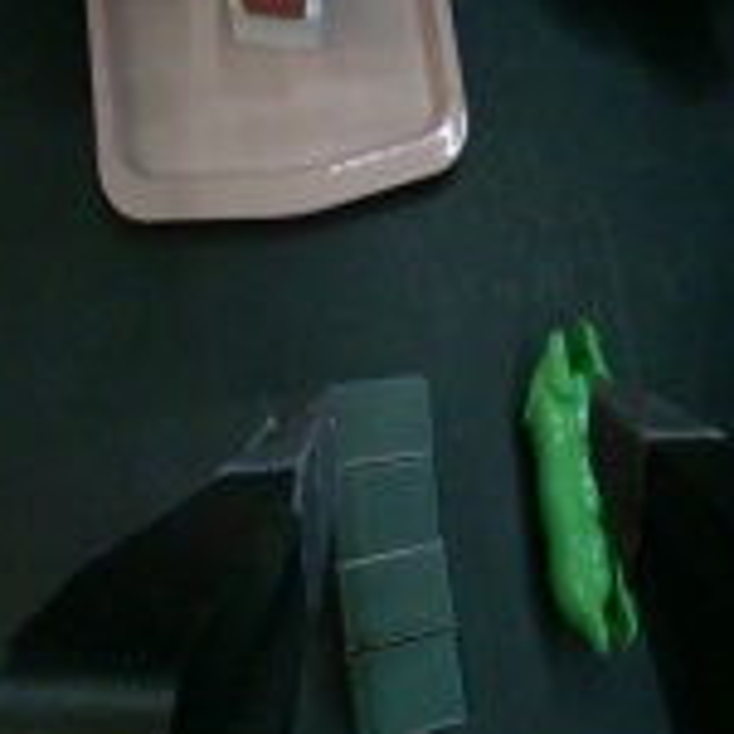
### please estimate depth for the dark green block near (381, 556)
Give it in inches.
10.5 in

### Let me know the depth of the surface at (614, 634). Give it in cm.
27.6 cm

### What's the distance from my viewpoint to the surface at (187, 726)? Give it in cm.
6.2 cm

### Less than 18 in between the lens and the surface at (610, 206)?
yes

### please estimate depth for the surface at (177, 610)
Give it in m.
0.068 m

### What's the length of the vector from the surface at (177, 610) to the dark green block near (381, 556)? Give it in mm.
203 mm

